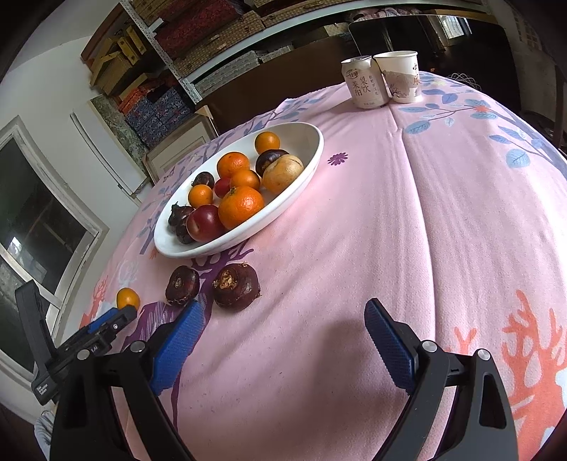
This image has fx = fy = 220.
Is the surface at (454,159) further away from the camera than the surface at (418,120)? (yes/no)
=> No
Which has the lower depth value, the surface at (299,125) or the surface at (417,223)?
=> The surface at (417,223)
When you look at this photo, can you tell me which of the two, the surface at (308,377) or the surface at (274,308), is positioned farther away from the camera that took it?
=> The surface at (274,308)
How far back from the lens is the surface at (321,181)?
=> 0.223 m
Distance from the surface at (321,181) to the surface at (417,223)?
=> 0.114 m
